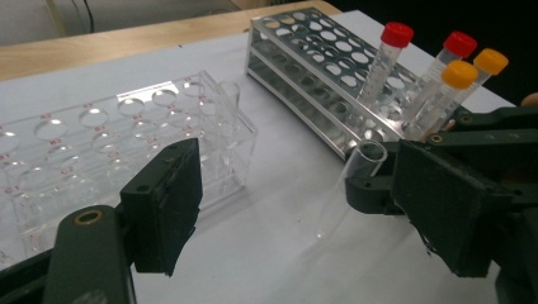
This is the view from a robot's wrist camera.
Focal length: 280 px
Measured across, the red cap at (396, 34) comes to 2 centimeters.
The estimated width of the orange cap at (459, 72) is 2 centimeters.
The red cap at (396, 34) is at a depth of 20 centimeters.
